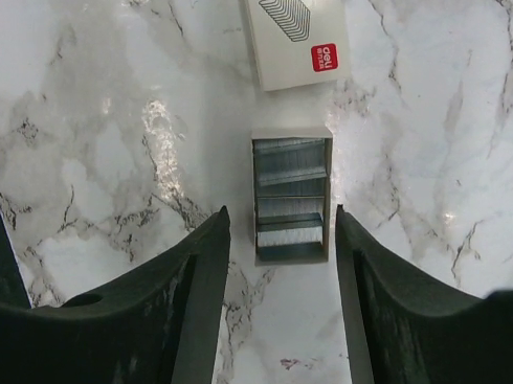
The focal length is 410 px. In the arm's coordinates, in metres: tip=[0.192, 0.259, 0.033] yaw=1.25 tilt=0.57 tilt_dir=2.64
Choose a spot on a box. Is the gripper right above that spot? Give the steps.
Box: at (291, 157)
Spot straight below the gripper: (278, 205)
Offset right in the picture ≈ 0.006 m
Offset up in the picture ≈ 0.021 m
Picture right, in the arm's axes = (cos(yaw), sin(yaw)) = (cos(1.25), sin(1.25)) = (0.315, 0.949)
Picture up, in the arm's axes = (-sin(yaw), cos(yaw)) = (-0.949, 0.315)
Move = offset right · picture right + offset up · picture up = 0.006 · (0.315, 0.949) + 0.021 · (-0.949, 0.315) = (-0.018, 0.012) m
New position = tip + move = (0.192, 0.259) + (-0.018, 0.012) = (0.174, 0.271) m
Distance to move = √((-0.018)² + 0.012²) = 0.022 m
Lined up (within 0.02 m)? 0.022 ≥ 0.02, so no
